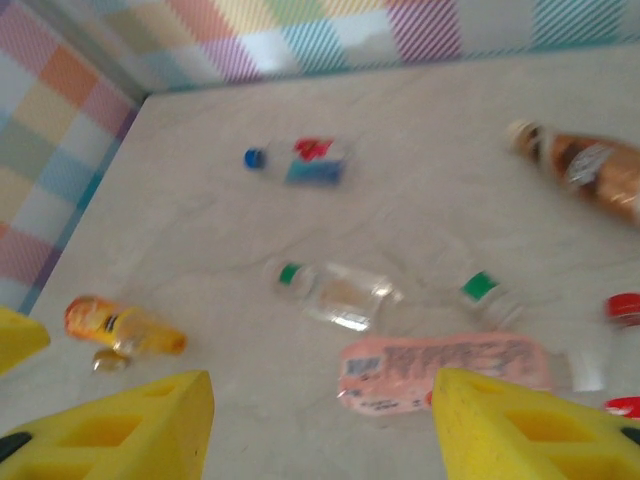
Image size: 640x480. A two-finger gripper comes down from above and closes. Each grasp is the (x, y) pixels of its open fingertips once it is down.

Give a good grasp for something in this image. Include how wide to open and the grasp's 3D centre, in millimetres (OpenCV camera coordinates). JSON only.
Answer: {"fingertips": [[354, 288], [369, 261]], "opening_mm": 36, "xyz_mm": [54, 38, 452]}

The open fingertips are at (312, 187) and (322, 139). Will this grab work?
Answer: Yes

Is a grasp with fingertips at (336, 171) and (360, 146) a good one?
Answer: No

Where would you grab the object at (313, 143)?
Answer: [[295, 173], [354, 164]]

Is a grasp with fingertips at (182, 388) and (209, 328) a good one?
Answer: No

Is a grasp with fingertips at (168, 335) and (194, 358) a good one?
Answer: Yes

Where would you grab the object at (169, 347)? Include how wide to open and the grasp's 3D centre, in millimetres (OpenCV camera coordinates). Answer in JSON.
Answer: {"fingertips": [[168, 374], [194, 316]], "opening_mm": 76, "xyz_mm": [-171, 132, 500]}

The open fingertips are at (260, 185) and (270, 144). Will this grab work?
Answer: Yes

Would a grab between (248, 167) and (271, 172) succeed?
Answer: Yes

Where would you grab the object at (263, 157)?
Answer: [[250, 182], [271, 147]]

